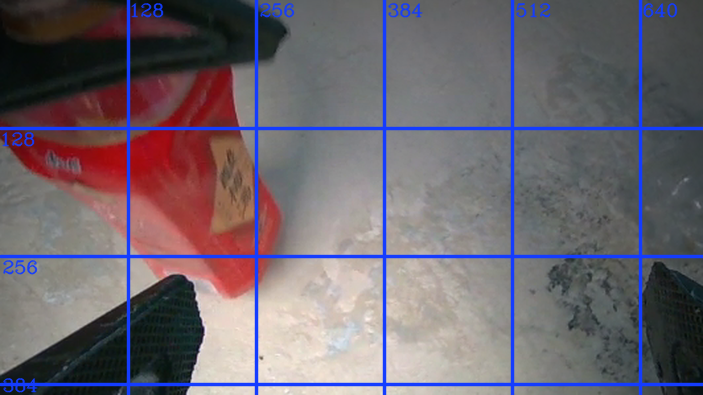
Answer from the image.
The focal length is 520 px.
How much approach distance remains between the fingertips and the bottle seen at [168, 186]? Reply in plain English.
The bottle seen at [168, 186] is 2.7 inches ahead.
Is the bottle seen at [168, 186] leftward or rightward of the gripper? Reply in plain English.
The answer is left.
